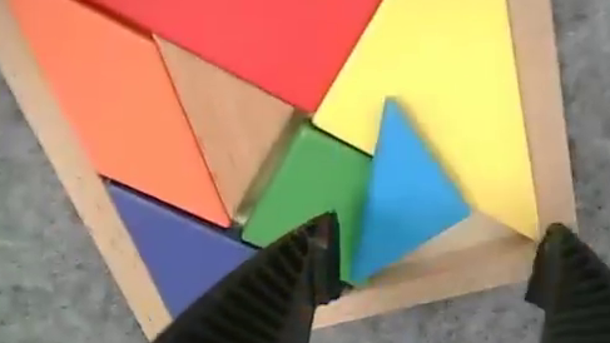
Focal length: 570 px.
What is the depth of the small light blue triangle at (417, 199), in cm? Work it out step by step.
Actual size ≈ 2.8 cm
Edge pixels: (367, 189), (469, 210)
Size in pixels = √((469 − 367)² + (210 − 189)²) = 104 px
Distance from the camera = focal length × actual size ÷ size in pixels = 570 × 2.8 ÷ 104 = 15.3 cm
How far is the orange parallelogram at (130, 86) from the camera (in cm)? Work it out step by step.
Actual size ≈ 2.7 cm
Edge pixels: (65, 118), (167, 69)
Size in pixels = √((167 − 65)² + (118 − 69)²) = 113 px
Distance from the camera = focal length × actual size ÷ size in pixels = 570 × 2.7 ÷ 113 = 13.6 cm
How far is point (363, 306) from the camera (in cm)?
16.6
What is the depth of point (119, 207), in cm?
14.4
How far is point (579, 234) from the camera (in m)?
0.172
